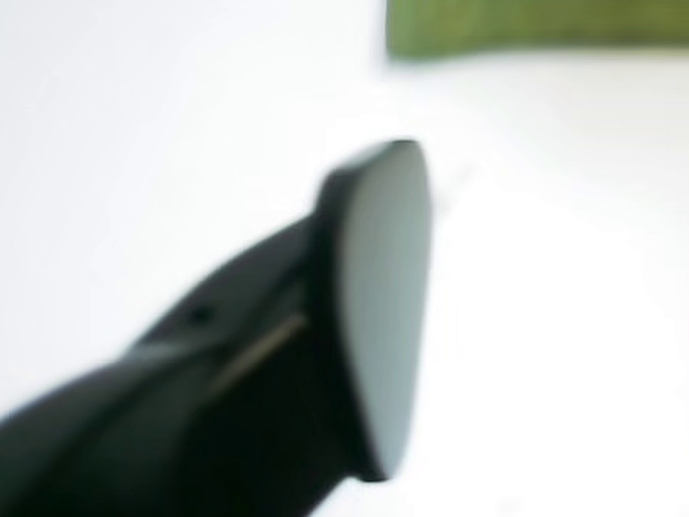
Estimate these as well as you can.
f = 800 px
Question: What's the z-distance of pixel (315,62) from the camera? Give it in meters.
Answer: 0.255

Question: Camera distance of pixel (391,109)? Give it in meters.
Answer: 0.241

Question: Pixel (654,53) to pixel (149,205), how far? Give it in meters.
Answer: 0.154

Question: Looking at this photo, what's the depth of pixel (654,53)? Give it in meters.
Answer: 0.220

Question: Quick one: depth of pixel (9,293)? Give it in meters.
Answer: 0.263

Question: How far into the scene is pixel (467,435), counting from the camera? Give it in meters.
Answer: 0.206

Question: Depth of pixel (149,205) from the viewer? Give it in meters.
Answer: 0.257

